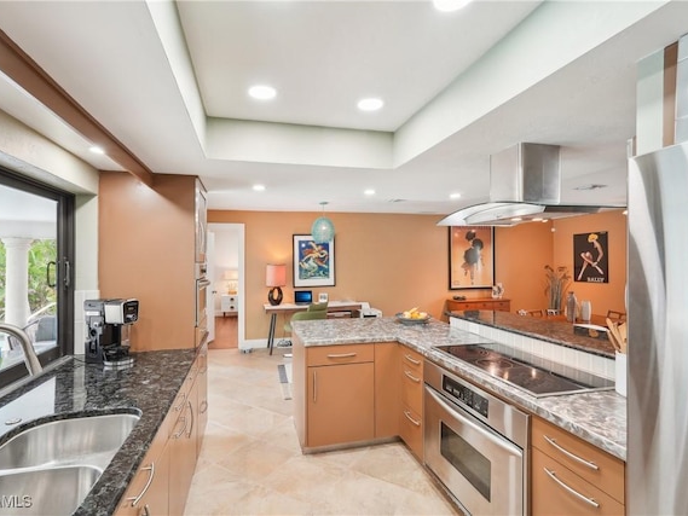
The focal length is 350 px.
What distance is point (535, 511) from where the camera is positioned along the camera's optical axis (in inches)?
61.0

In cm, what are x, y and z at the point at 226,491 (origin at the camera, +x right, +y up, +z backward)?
(-76, -150, -224)

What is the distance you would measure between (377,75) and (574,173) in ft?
7.36

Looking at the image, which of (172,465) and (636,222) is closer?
(636,222)

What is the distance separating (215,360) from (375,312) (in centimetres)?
259

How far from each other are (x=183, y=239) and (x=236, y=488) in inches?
69.1

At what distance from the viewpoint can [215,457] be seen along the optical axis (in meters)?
2.61

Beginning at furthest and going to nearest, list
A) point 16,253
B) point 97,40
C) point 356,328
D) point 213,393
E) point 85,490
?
point 213,393
point 356,328
point 16,253
point 85,490
point 97,40

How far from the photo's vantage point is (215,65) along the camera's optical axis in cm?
171

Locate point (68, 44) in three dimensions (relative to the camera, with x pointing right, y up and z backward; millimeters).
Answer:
(-814, 631, -1014)

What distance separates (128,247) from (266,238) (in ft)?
11.2

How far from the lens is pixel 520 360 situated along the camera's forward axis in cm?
217

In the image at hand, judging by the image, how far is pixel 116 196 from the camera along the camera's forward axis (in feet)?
8.30

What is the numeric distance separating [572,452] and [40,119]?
107 inches

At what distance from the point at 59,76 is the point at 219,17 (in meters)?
0.61

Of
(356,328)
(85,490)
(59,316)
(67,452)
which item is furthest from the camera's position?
(356,328)

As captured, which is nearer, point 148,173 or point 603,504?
point 603,504

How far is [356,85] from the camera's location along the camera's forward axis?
1930 mm

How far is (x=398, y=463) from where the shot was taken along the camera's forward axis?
2.56m

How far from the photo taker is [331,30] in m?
1.46

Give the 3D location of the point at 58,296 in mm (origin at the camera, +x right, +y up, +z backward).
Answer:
(-1965, -266, -2363)

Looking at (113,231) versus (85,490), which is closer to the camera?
(85,490)

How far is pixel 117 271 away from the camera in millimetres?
2518
